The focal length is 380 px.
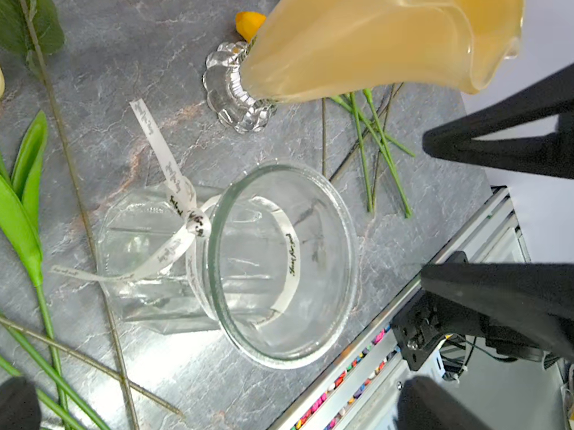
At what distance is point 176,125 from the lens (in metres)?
0.343

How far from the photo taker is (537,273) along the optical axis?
0.451ft

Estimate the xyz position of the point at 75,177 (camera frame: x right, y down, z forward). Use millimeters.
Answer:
(-168, -27, 277)

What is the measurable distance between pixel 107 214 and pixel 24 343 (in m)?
0.105

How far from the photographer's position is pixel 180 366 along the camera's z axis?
0.334m

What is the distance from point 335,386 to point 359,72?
1.084 feet

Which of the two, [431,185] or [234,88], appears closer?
[234,88]

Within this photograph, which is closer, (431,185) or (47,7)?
(47,7)

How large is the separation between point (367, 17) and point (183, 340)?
0.902ft

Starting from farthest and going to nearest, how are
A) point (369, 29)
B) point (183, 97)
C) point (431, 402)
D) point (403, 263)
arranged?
point (403, 263) → point (183, 97) → point (369, 29) → point (431, 402)

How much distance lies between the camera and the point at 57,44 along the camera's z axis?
26.4 centimetres

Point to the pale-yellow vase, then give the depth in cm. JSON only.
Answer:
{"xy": [387, 3], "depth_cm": 20.4}

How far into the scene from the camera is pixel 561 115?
0.204m

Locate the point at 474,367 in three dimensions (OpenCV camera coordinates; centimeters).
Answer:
(26.0, 20.4, 64.5)

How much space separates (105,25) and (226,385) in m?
0.324

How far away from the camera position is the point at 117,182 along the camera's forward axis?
11.90 inches

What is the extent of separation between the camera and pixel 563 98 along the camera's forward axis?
184mm

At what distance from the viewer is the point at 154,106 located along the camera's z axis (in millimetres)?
329
